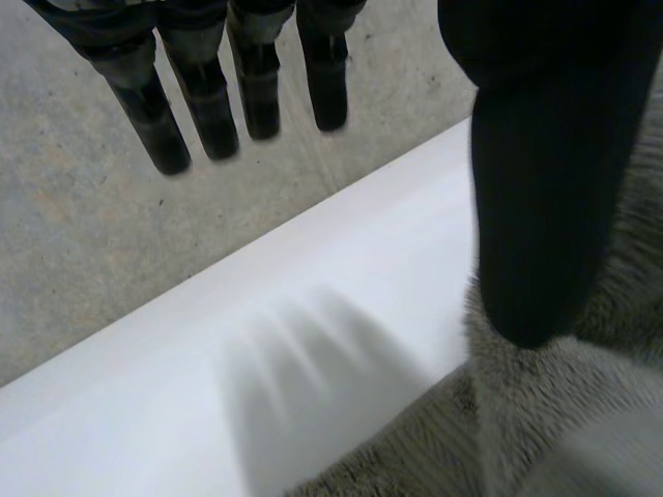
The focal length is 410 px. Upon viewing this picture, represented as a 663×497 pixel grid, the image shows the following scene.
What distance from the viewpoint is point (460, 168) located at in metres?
0.463

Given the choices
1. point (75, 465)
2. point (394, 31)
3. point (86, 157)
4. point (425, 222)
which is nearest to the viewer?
point (75, 465)

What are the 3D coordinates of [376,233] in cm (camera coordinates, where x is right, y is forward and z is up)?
(4.3, 40.1, 1.8)

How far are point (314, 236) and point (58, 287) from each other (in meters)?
0.304

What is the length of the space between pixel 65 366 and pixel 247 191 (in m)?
0.286

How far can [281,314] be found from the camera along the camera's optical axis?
343mm

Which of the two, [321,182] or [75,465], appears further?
[321,182]

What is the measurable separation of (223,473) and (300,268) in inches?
8.32

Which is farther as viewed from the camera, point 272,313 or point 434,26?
point 434,26

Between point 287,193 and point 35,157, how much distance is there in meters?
0.285

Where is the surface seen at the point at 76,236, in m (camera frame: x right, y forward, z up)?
(-0.296, 0.465, 0.018)

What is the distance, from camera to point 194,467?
0.235 metres

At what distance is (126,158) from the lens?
0.469 meters

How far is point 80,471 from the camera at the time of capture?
27.2 cm

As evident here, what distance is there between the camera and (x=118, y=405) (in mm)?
324

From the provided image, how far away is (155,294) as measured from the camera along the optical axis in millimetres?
511

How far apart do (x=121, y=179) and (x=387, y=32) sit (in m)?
0.399

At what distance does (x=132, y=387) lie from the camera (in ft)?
1.112

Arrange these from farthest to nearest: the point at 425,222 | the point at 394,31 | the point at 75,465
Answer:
1. the point at 394,31
2. the point at 425,222
3. the point at 75,465

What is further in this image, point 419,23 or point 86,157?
point 419,23

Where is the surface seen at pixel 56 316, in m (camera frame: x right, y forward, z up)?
(-0.325, 0.475, -0.076)

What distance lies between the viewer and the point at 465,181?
0.424 m

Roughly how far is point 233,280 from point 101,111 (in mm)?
240
